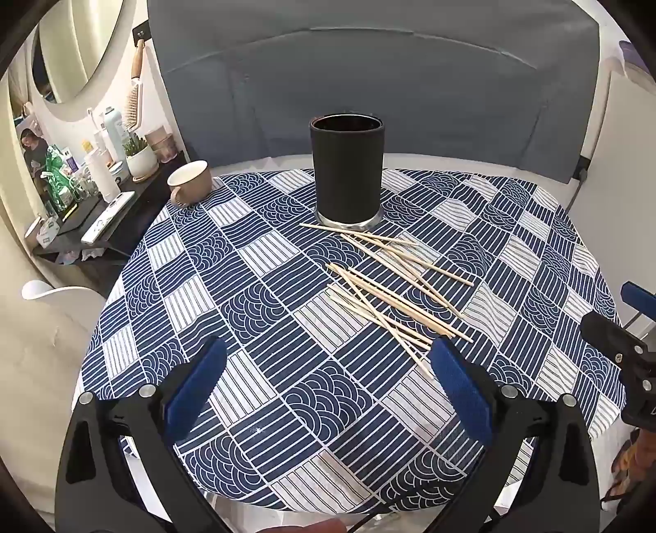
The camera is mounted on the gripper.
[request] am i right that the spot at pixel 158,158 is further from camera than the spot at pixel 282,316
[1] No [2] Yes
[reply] 2
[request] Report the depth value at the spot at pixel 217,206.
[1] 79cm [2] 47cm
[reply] 2
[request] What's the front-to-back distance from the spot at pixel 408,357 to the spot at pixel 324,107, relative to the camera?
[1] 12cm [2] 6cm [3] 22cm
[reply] 3
